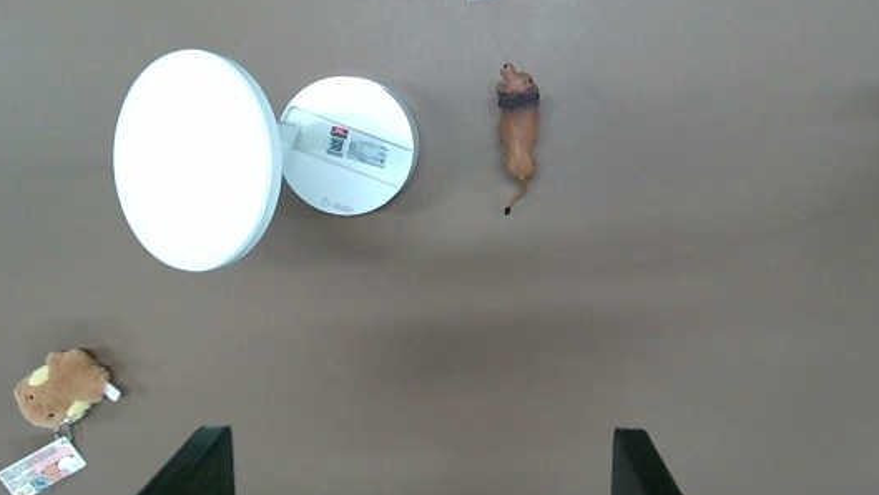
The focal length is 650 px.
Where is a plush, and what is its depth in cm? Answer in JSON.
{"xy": [55, 396], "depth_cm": 58.6}
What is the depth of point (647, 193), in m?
0.57
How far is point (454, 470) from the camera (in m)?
0.62
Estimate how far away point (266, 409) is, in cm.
61.8
